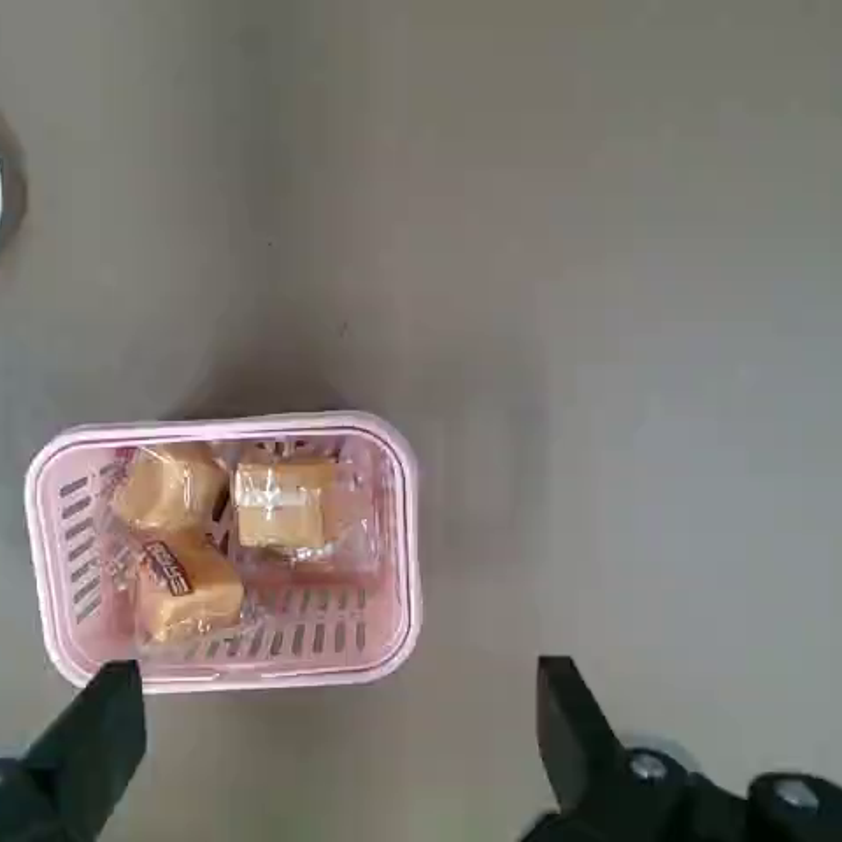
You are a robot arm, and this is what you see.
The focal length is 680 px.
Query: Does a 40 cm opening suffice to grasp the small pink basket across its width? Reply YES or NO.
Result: YES
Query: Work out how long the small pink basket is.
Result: 27.4 cm
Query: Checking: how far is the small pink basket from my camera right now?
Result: 56.4 cm
